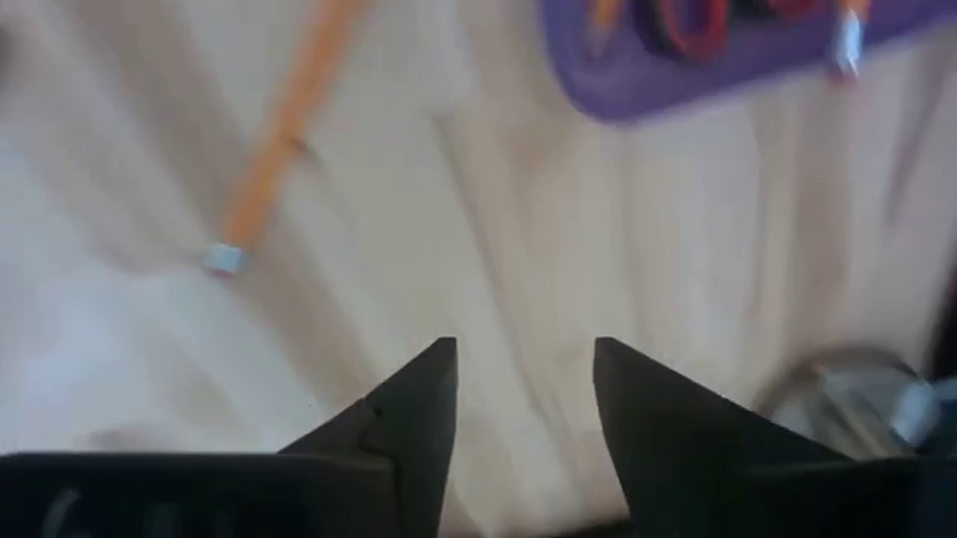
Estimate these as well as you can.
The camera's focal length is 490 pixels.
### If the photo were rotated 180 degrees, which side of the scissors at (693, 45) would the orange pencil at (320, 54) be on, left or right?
Right

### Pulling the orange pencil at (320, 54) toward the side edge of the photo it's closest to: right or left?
Left

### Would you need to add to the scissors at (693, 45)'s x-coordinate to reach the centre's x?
No

